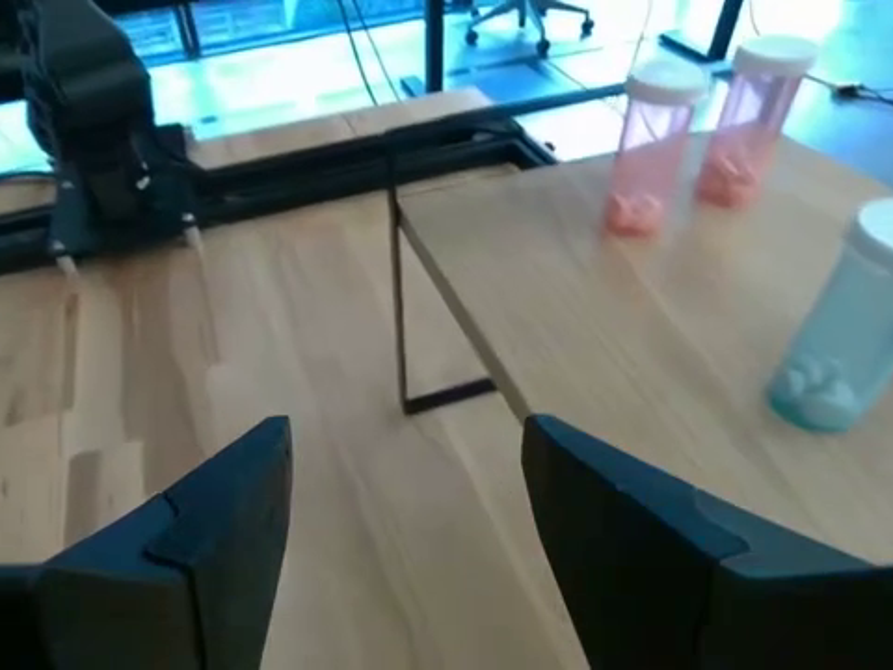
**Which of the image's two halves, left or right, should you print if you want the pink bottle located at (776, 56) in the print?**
Right

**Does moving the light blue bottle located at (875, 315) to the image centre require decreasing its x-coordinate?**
Yes

